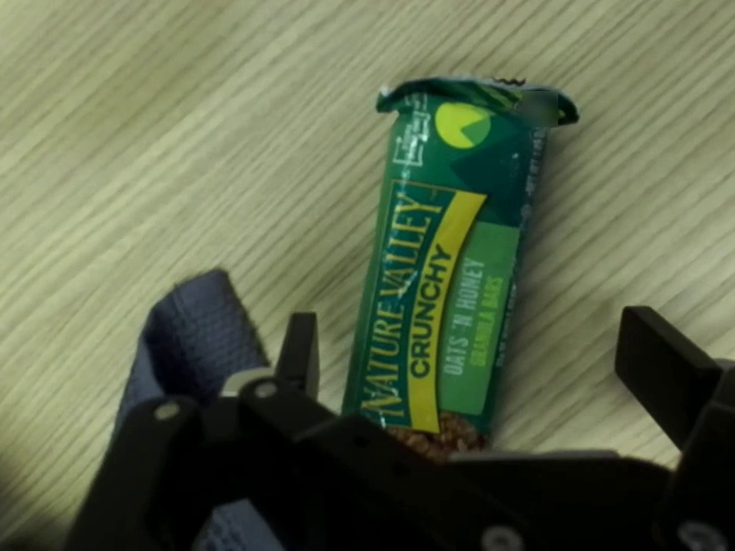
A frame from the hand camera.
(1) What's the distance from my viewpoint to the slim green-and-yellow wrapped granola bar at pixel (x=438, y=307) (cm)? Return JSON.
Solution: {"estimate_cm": 15.4}
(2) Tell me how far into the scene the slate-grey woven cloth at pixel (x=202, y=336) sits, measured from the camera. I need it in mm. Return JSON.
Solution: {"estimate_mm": 171}
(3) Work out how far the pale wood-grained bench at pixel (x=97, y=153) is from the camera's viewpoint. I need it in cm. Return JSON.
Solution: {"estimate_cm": 17.5}
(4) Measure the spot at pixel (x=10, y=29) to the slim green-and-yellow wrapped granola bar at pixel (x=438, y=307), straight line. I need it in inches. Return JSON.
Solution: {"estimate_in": 6.1}
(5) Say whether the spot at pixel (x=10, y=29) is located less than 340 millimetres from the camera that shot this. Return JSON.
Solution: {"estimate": true}
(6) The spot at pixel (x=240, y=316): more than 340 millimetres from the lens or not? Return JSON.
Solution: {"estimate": false}
